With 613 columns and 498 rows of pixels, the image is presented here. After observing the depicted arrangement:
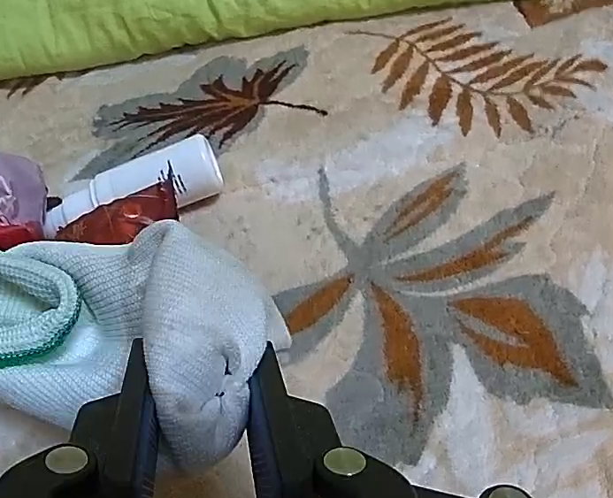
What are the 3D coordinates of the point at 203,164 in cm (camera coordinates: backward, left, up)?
(-24.5, 4.7, 3.9)

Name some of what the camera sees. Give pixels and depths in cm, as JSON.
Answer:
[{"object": "leaf-patterned blanket", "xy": [514, 241], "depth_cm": 22.4}, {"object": "small white bottle", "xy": [153, 180], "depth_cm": 23.9}, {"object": "pale sock", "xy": [118, 321], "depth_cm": 12.6}]

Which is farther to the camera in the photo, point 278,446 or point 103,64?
point 103,64

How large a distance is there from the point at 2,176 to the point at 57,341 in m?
0.12

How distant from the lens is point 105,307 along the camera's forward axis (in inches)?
5.06

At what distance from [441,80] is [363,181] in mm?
110

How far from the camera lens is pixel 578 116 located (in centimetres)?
27.5

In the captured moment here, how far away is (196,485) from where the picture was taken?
0.17 meters

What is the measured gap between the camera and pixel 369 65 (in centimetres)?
34.3

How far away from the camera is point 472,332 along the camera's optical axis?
19.7cm

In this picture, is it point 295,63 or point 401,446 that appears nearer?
point 401,446

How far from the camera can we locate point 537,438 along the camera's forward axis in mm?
163

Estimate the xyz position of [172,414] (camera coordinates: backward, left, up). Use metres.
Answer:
(-0.098, 0.025, -0.032)

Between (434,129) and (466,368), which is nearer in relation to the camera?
(466,368)

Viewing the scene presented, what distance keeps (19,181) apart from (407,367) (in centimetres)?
17.7

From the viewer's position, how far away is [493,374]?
183 mm

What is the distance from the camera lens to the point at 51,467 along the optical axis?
0.234 ft

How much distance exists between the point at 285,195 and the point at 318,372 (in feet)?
0.33
